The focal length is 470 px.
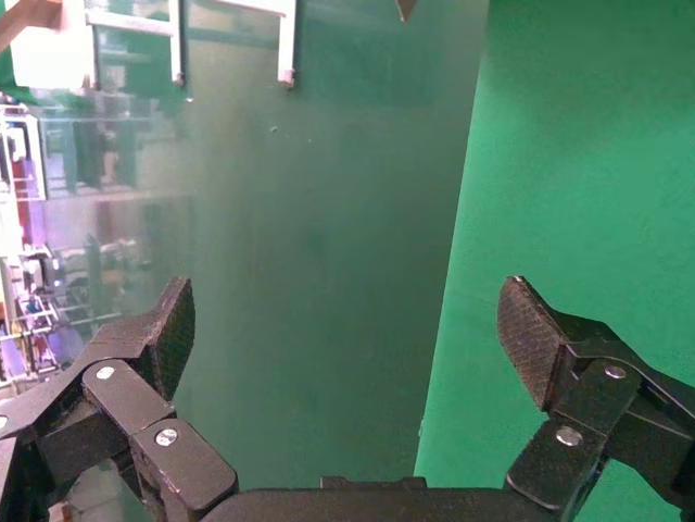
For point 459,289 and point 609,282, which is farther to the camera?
point 459,289

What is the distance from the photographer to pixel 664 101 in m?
0.248

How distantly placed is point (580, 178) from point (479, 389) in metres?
0.168

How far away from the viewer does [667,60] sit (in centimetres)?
24.4

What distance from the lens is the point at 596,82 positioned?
26.8 centimetres

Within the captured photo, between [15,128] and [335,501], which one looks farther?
[15,128]

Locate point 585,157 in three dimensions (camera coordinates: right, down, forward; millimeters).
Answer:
(136, -59, 279)

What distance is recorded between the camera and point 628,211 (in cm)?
26.9

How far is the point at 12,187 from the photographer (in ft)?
8.823

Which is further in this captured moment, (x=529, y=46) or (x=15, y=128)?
(x=15, y=128)

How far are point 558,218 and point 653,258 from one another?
0.054 metres

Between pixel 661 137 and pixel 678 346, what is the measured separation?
0.365ft

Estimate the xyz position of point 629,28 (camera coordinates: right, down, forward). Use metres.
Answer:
(0.145, -0.120, 0.253)

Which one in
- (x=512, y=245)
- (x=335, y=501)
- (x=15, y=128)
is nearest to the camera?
(x=335, y=501)

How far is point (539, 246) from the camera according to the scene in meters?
0.308

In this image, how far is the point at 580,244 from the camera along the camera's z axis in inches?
11.42

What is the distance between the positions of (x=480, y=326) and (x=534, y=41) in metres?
0.189

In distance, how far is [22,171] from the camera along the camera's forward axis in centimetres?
269.8

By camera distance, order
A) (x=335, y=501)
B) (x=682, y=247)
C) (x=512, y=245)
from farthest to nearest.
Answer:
(x=512, y=245)
(x=682, y=247)
(x=335, y=501)

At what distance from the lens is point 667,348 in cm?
26.8

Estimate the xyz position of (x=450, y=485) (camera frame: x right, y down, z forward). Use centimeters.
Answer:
(8.6, 18.9, 40.0)

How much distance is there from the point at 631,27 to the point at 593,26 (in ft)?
0.062

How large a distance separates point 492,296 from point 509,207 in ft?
0.210
